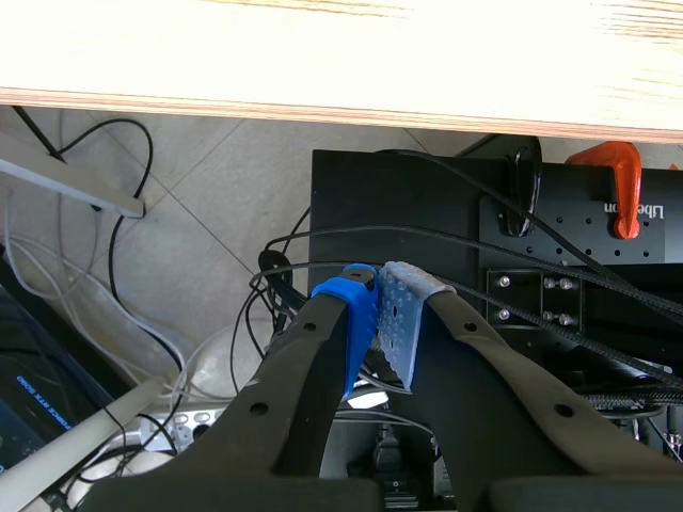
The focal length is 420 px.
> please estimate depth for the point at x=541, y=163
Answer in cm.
Approximately 36.3 cm
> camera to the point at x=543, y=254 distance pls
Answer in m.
Approximately 0.394 m
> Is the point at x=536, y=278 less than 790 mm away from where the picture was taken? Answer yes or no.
Yes
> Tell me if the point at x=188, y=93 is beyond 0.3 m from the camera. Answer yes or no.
No
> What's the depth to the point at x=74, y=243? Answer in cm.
Approximately 83.0 cm
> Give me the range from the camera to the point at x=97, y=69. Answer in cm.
Approximately 14.9 cm
